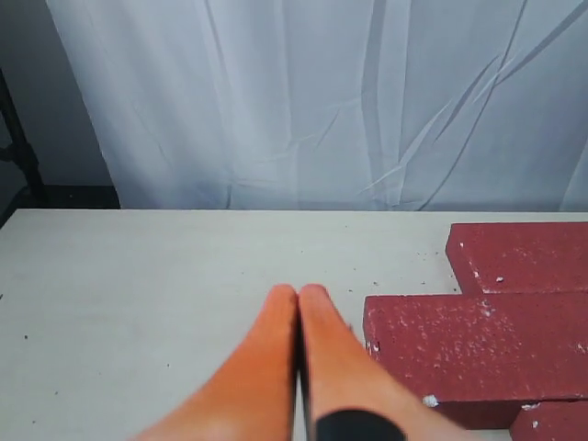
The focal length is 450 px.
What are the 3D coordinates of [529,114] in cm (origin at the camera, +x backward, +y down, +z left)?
(-61.4, -11.5, -31.8)

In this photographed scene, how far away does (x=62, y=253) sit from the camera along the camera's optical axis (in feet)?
2.015

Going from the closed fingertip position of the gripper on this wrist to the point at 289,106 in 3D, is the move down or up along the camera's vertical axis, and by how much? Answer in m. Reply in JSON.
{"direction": "up", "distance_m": 0.159}

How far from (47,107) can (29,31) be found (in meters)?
0.109

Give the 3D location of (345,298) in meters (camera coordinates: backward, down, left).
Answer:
(-0.553, 0.120, -0.065)

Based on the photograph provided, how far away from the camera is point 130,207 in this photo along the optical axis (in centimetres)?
74.2

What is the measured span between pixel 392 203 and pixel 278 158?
19.4cm

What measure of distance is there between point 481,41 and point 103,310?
21.87 inches

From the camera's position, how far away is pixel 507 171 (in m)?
0.672

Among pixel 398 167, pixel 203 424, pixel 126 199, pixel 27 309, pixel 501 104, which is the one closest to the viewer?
pixel 203 424

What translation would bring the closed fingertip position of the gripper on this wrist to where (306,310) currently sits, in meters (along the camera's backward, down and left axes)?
(0.020, -0.008, -0.001)

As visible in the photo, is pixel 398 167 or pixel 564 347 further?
pixel 398 167

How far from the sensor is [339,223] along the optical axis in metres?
0.669

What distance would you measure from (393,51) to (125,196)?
18.27 inches

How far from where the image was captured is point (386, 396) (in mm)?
69

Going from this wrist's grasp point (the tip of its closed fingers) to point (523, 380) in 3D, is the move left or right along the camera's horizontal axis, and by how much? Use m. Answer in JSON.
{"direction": "right", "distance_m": 0.206}

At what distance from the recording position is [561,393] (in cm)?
40.1

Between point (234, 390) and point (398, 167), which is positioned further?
point (398, 167)

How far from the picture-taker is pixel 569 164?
0.665 meters

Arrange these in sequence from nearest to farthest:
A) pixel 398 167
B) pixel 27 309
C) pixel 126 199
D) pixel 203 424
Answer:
pixel 203 424, pixel 27 309, pixel 398 167, pixel 126 199

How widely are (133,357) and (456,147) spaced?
496 millimetres

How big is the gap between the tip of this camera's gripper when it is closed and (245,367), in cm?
4.3

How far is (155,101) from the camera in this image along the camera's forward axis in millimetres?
624

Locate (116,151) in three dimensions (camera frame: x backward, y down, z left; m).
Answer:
(-0.682, -0.073, 0.265)

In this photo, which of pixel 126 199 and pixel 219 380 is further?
pixel 126 199

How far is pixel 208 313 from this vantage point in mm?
533

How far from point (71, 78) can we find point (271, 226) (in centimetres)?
34.4
